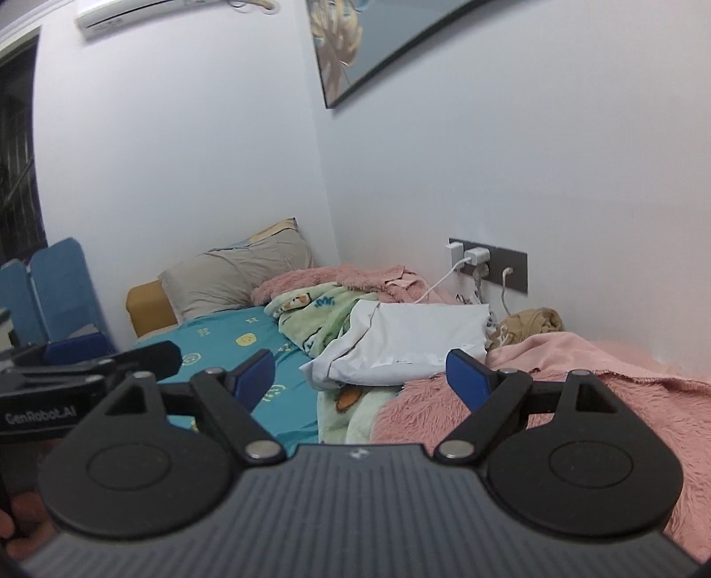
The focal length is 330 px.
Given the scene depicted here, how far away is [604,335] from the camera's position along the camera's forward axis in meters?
0.44

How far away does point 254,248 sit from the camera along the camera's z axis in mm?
1395

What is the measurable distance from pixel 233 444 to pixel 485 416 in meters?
0.06

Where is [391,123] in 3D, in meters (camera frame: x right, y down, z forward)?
(0.088, -0.445, 0.888)

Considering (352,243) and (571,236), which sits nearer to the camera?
(571,236)

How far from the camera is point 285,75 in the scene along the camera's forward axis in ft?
4.64

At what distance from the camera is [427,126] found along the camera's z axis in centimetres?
74.3

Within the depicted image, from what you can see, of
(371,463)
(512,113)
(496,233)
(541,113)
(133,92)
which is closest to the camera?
(371,463)

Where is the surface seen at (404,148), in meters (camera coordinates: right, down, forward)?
(0.119, -0.355, 0.868)

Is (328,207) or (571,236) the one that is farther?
(328,207)

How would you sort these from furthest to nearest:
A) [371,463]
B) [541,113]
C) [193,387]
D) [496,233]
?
[496,233] → [541,113] → [193,387] → [371,463]

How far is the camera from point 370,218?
1.21m

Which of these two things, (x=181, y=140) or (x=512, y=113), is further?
(x=181, y=140)

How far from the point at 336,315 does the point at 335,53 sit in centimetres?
94.2

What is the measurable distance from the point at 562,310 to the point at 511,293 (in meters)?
0.13

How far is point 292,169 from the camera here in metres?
1.54

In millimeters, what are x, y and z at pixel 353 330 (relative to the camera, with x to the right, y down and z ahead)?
(-13, 91, 559)

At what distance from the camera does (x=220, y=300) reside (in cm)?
126.6

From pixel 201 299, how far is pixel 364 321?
923mm

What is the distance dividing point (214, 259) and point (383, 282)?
0.88 metres

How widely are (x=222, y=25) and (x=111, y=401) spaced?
6.171 ft

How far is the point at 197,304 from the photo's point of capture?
123.3 centimetres

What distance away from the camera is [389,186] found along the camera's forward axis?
1.01 meters
